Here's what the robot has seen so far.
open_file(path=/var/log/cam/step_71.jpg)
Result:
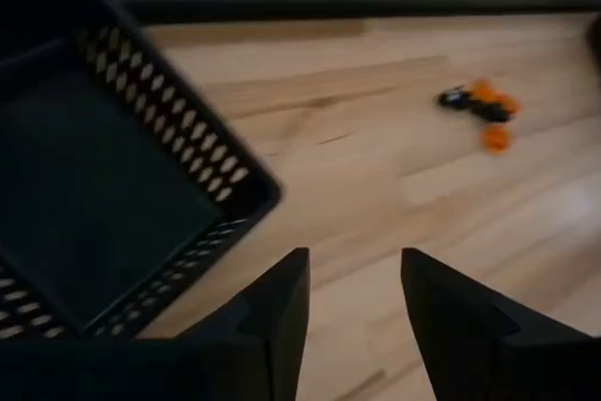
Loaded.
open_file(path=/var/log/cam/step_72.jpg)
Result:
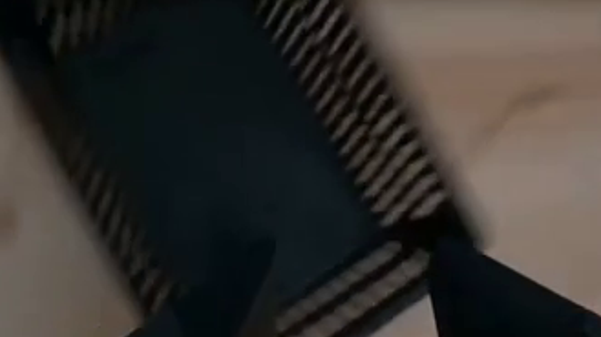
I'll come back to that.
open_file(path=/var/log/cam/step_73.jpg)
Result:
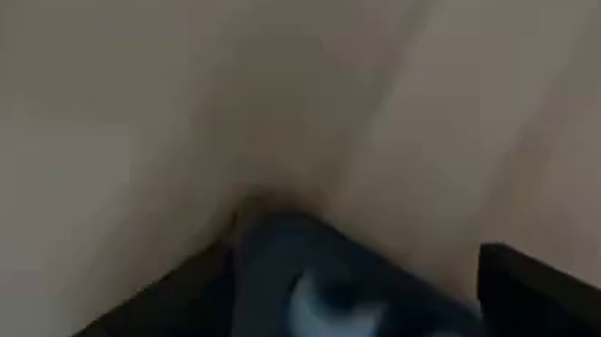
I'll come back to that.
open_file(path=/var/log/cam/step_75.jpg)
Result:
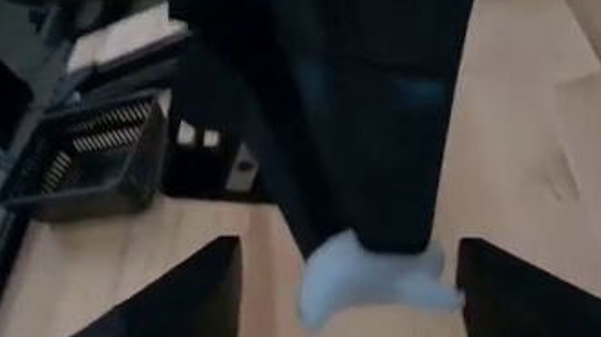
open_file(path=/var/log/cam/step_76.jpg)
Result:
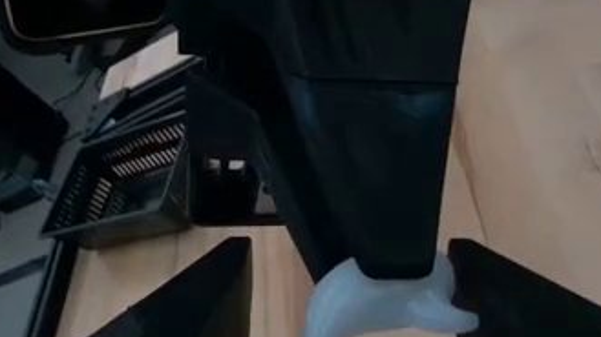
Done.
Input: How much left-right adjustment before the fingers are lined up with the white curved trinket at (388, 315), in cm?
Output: 0.2 centimetres right
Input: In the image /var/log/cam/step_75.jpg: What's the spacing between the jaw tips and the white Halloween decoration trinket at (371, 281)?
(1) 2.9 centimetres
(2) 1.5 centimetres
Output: 2
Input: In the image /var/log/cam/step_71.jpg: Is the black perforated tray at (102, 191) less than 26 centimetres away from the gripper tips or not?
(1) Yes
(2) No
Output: 1
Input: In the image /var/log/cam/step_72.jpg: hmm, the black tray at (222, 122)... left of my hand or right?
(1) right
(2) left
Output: 2
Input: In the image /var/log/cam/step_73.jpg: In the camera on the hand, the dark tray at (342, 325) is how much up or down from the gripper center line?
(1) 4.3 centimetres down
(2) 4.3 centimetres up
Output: 1
